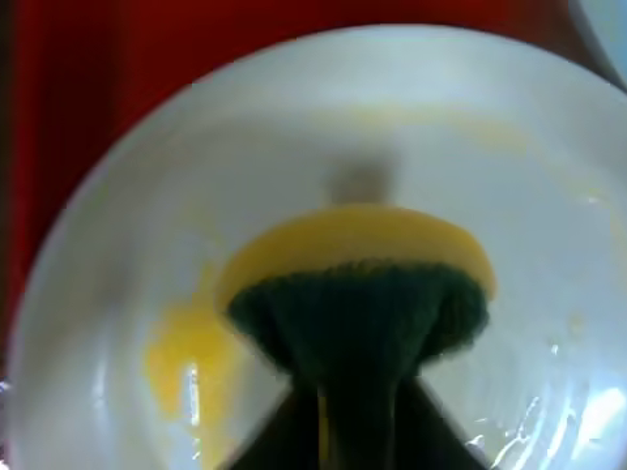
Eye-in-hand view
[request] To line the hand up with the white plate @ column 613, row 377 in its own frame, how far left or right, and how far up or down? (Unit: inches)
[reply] Right 3.1 inches, down 0.9 inches
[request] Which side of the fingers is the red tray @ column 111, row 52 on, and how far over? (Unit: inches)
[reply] Left 2.6 inches
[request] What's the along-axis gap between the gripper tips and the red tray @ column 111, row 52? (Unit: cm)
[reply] 5.3 centimetres
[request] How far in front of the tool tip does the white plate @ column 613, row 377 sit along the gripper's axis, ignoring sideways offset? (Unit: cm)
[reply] 2.6 centimetres
